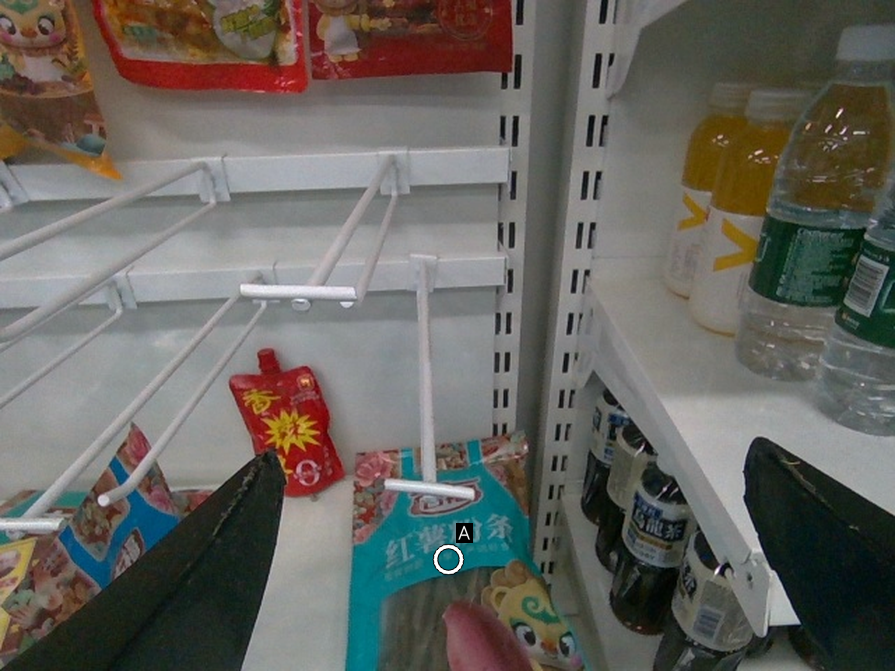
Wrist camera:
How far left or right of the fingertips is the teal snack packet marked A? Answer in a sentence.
Relative to the jaws, the side-to-side position of the teal snack packet marked A is 2.0 centimetres left.

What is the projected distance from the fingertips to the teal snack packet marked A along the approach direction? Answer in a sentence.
Looking down the gripper's axis, the fingertips are behind the teal snack packet marked A by 26.4 centimetres.

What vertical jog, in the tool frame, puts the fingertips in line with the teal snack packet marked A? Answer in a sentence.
In the end effector frame, the vertical misalignment between the approach axis and the teal snack packet marked A is 35.1 centimetres down.

